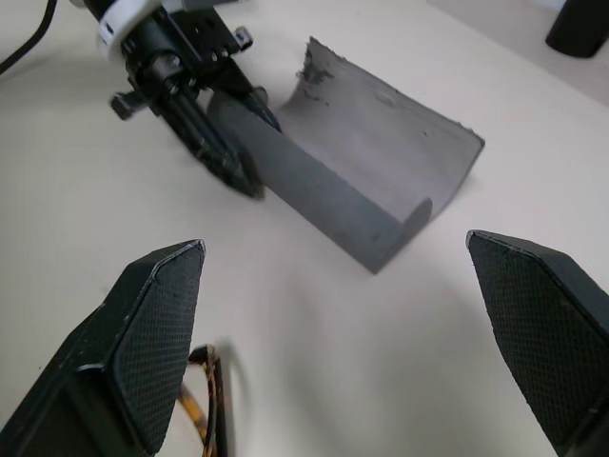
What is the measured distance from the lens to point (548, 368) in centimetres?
6.9

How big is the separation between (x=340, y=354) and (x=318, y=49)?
220 millimetres

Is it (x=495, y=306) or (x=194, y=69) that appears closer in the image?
(x=495, y=306)

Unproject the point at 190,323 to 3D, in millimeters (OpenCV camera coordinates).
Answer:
(-27, 23, 91)

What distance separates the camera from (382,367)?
0.574 ft

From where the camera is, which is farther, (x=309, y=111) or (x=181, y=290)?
(x=309, y=111)

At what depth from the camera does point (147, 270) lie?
0.073m

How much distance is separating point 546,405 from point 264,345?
0.418 ft

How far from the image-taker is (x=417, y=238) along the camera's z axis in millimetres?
230

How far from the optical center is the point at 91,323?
62 millimetres

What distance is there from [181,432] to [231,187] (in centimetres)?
13.4

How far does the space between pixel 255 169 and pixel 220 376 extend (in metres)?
0.127

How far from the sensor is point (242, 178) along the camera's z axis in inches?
8.81

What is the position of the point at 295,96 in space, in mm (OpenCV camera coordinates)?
(-3, -103, 293)

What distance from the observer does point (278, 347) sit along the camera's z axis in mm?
178

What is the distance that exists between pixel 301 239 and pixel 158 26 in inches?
5.61

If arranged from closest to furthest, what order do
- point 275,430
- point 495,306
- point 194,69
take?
point 495,306
point 275,430
point 194,69

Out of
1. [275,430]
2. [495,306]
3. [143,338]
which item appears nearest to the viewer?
[143,338]

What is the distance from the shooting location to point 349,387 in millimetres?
169

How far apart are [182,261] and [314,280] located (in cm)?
12.6

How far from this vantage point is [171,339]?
0.078 m

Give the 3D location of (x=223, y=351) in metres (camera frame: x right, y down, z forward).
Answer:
(-0.035, 0.058, 0.174)

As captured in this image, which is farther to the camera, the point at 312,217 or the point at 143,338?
the point at 312,217
